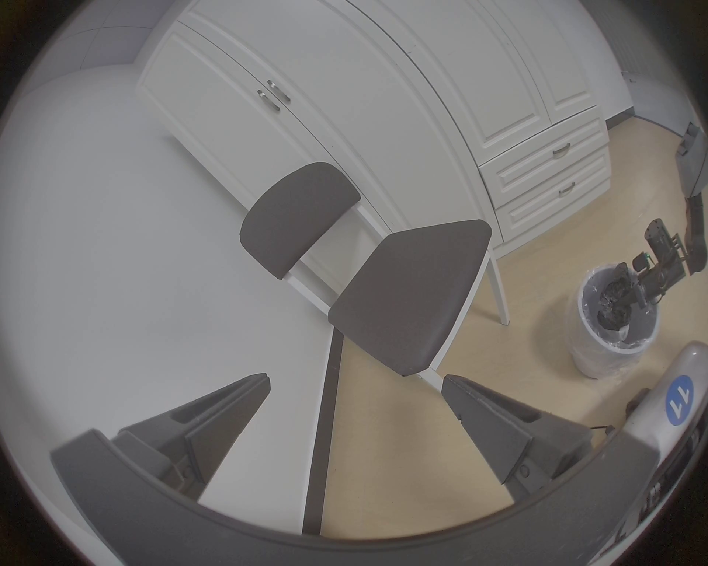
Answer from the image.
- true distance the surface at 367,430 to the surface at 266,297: 730 mm
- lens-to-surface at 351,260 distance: 820 mm
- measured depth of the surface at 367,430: 653 mm
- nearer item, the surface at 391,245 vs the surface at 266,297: the surface at 391,245
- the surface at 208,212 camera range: 766 mm
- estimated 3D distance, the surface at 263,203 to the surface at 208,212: 559 mm
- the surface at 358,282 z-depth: 571 mm
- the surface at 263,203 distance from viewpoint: 477 mm
